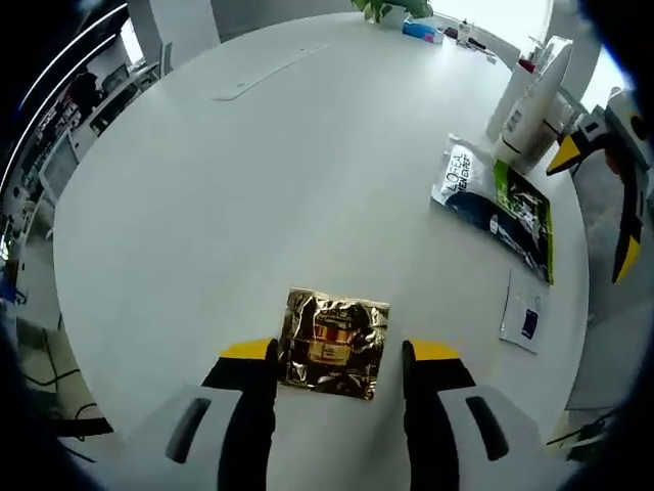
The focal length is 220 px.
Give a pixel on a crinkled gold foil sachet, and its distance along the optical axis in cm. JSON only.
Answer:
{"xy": [335, 341], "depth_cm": 12.3}

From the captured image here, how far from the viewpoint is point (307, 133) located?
0.639 feet

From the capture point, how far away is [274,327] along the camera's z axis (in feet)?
0.417

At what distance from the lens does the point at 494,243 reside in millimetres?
146

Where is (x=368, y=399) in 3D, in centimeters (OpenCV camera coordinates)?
(2.3, 9.6, 10.8)

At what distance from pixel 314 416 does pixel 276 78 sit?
1.344 feet

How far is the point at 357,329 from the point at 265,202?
116 millimetres

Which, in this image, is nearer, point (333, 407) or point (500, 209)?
point (333, 407)

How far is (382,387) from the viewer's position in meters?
0.111

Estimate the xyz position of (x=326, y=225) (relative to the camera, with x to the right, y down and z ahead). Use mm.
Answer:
(-3, -14, 154)

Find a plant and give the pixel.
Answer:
(417, 6)

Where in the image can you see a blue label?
(523,317)

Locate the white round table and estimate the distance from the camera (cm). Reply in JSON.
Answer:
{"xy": [255, 184], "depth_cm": 17.1}

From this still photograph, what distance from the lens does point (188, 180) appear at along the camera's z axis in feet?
0.584

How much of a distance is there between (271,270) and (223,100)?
279 millimetres

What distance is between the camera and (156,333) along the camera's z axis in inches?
4.76

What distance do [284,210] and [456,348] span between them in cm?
16.0

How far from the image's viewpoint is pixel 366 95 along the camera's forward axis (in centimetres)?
22.7

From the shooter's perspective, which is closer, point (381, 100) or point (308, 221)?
point (308, 221)

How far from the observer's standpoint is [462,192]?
15.9cm

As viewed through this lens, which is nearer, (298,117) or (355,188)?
(355,188)
